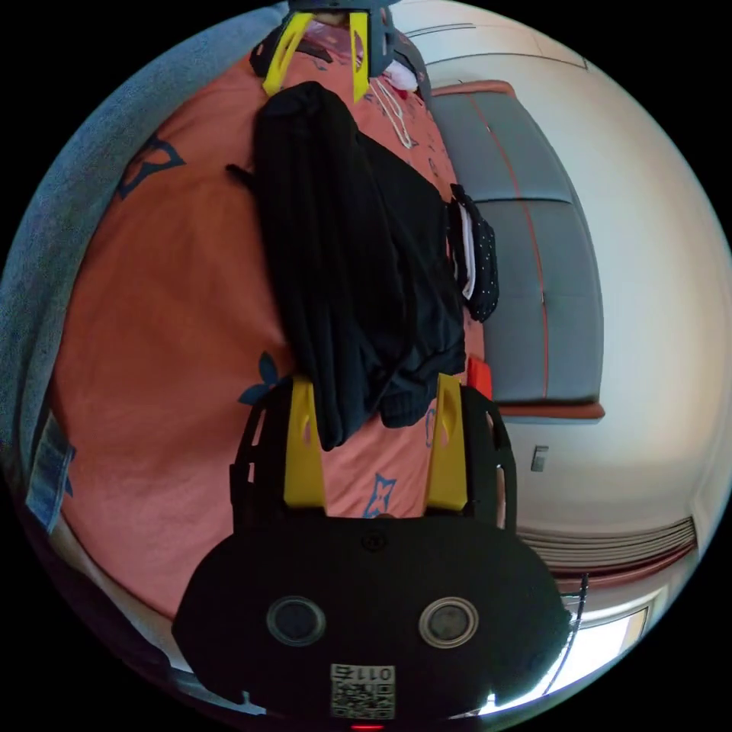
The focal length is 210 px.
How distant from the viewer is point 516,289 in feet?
2.521

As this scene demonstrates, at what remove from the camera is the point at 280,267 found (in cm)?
15.2

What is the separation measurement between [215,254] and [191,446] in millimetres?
142

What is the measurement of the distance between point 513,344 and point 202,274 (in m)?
1.047

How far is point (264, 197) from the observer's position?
0.445ft

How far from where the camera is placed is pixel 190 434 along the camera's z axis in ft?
0.383

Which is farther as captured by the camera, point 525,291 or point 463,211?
point 525,291

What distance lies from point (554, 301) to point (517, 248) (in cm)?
28.7

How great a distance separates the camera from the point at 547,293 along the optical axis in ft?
2.288

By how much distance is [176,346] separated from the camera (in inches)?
4.33

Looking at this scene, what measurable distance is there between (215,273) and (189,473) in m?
0.148

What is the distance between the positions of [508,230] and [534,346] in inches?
21.28

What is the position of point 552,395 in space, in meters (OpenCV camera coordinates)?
(0.852, 0.106, 0.765)

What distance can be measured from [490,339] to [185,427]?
1036 mm

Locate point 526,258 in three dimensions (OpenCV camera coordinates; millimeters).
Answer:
(702, -499, 712)

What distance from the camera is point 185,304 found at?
11.2 centimetres

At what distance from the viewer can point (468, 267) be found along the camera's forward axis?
1.622 feet

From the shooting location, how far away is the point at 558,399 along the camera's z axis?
0.753m

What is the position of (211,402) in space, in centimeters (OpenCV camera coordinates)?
(-11.2, 2.2, 12.9)
